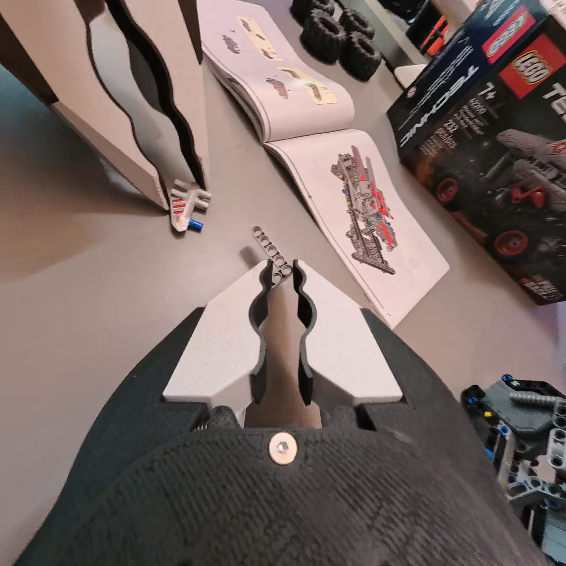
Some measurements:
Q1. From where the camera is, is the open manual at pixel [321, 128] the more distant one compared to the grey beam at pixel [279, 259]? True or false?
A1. True

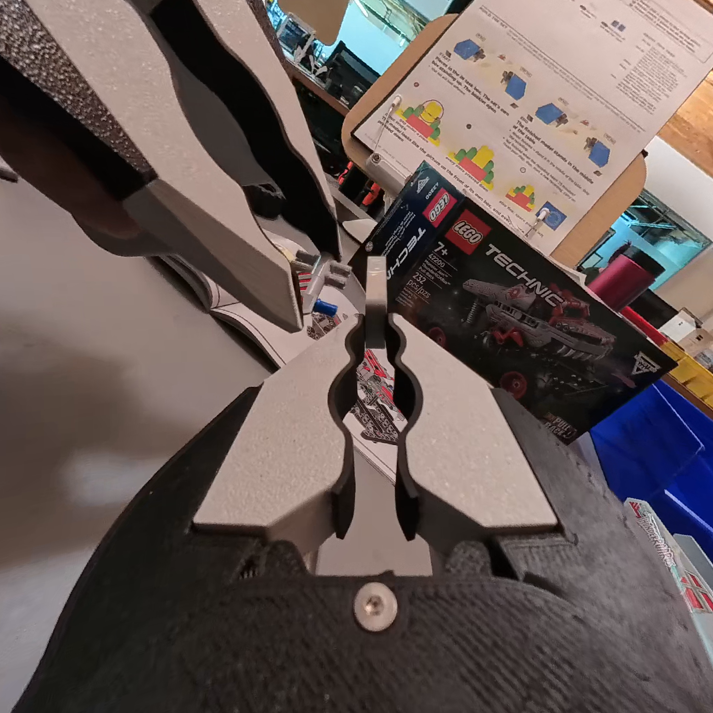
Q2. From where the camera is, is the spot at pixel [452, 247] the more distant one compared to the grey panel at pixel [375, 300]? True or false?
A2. True

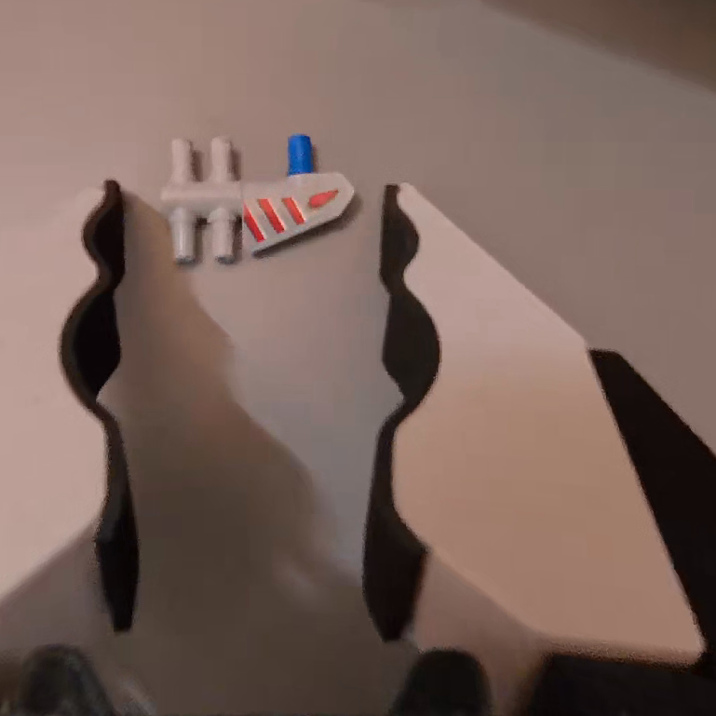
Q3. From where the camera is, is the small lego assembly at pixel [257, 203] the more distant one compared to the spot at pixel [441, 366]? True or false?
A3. True

